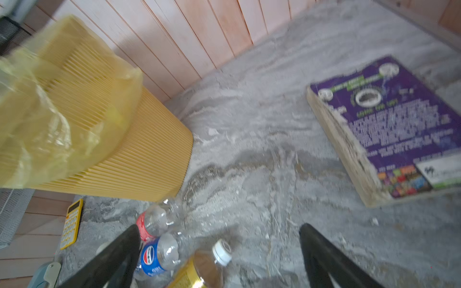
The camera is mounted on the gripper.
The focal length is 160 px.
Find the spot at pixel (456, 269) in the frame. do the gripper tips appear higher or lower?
higher

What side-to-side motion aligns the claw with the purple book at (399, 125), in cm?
24.0 centimeters right

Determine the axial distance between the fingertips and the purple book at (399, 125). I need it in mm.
134 millimeters

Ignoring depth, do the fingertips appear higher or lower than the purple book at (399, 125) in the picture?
lower

